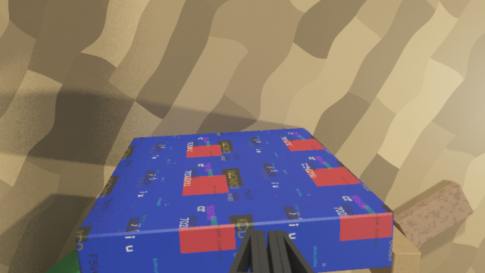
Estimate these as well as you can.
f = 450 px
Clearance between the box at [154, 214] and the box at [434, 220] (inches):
3
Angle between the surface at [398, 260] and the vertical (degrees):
90
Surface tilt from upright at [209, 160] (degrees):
0
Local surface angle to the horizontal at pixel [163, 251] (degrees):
0
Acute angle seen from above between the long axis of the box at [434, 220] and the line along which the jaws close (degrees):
33
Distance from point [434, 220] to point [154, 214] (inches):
9
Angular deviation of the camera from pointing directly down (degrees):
14
